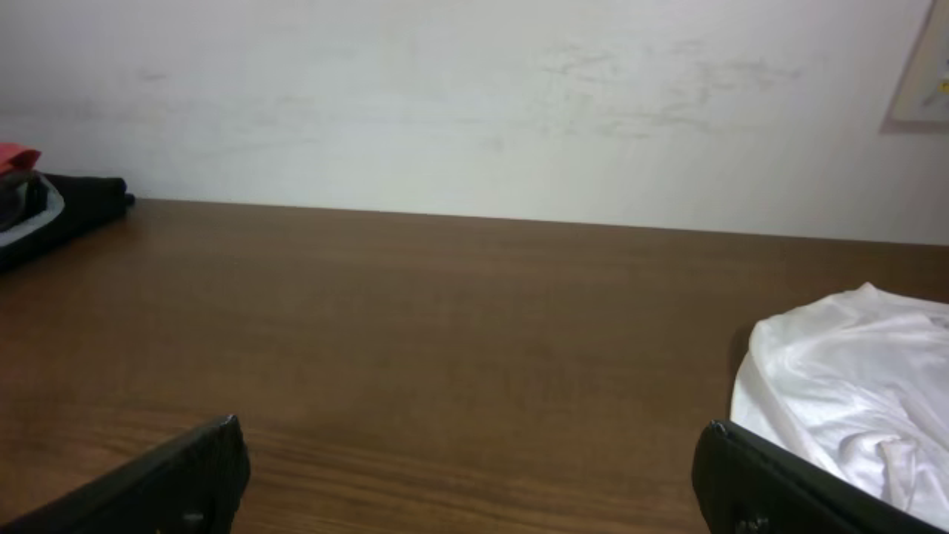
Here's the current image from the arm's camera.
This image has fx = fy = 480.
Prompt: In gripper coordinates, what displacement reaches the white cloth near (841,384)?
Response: Move 25.8cm to the right, 14.3cm down and 19.9cm forward.

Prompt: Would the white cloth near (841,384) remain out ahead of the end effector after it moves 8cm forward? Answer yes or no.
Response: yes

